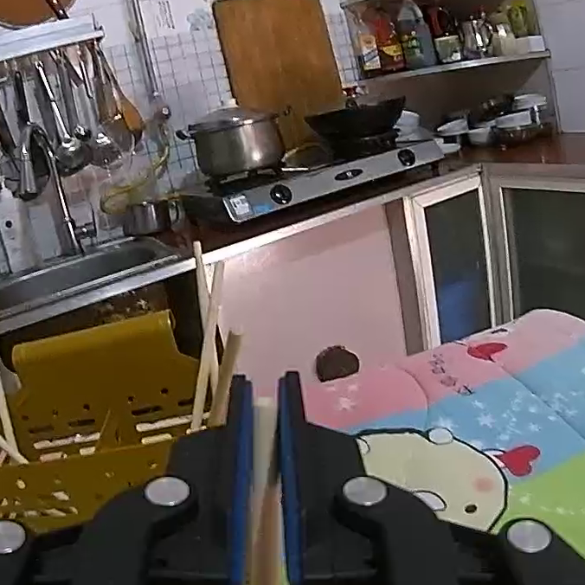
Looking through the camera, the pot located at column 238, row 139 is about 4.4 ft away.
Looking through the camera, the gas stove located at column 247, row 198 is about 4.2 ft away.
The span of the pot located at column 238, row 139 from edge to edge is 0.7 ft.
